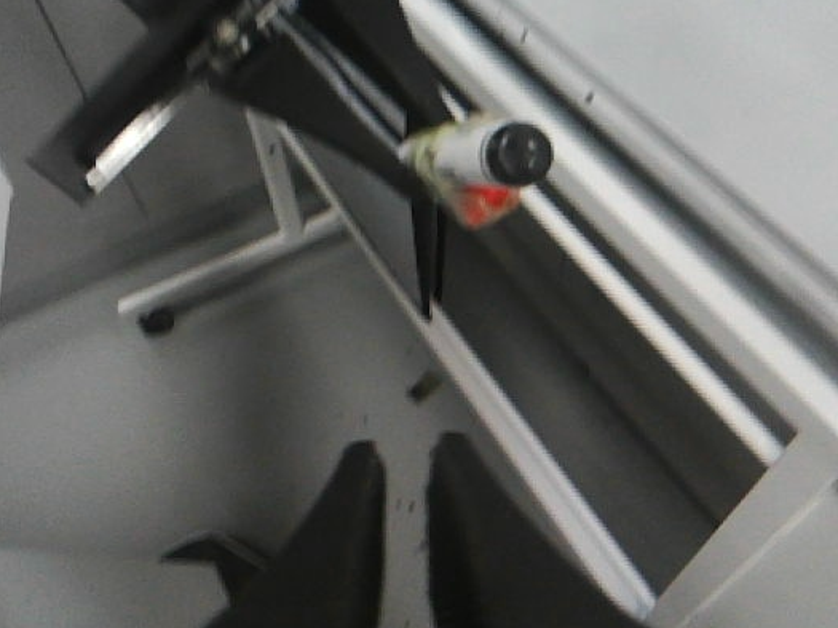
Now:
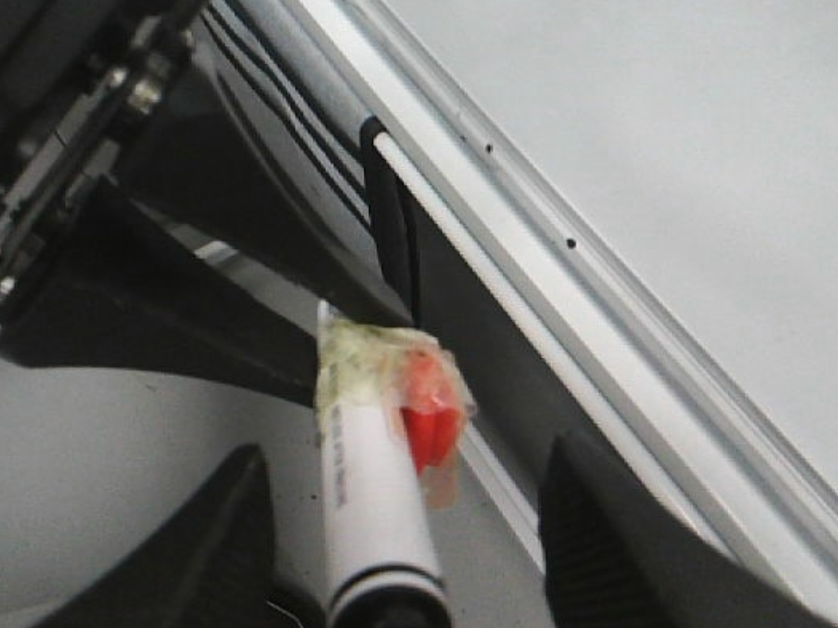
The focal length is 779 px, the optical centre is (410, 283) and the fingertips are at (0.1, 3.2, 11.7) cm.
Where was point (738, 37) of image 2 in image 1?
out of view
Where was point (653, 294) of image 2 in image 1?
[655, 119]
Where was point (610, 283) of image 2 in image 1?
[622, 122]
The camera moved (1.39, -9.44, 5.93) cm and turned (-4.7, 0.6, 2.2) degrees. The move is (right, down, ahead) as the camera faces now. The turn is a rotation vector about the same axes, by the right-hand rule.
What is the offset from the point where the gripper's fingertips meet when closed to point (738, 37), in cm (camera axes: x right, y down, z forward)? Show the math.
In image 1: out of view, so can't triangulate
Depth ≈ 16.0 cm
Right of the camera = (x - centre x) * depth / focal length = (738 - 410) * 16.0 / 779 = 6.7 cm
Down from the camera = (y - centre y) * depth / focal length = (37 - 283) * 16.0 / 779 = -5.1 cm
Offset = (right, down, depth) - fingertips = (6.7, -5.1, 16.0) - (0.1, 3.2, 11.7) = (6.6, -8.3, 4.3) cm
Between the fingers? no
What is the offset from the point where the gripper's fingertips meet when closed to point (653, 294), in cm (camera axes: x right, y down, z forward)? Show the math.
In image 1: (655, 119)
Lens distortion: small
Corrected for the turn = (655, 119) rotated by (4.7, -0.6, -2.2) degrees = (643, 42)
Parallax in y = 42 - 294 = -252 px
Pixels from centre = 42 - 283 = -241 px
Depth = (focal length * move down - pixels from centre * move ahead) / parallax = (779 * (-9.44) - (-241) * 5.93) / (-252) = (-7353.76 - (-1429.13)) / (-252) = -5924.63 / (-252) = 23.5 cm
Right of the camera = (x - centre x) * depth / focal length = (653 - 410) * 23.5 / 779 = 7.3 cm
Down from the camera = (y - centre y) * depth / focal length = (294 - 283) * 23.5 / 779 = 0.3 cm
Offset = (right, down, depth) - fingertips = (7.3, 0.3, 23.5) - (0.1, 3.2, 11.7) = (7.2, -2.9, 11.8) cm
Between the fingers? no
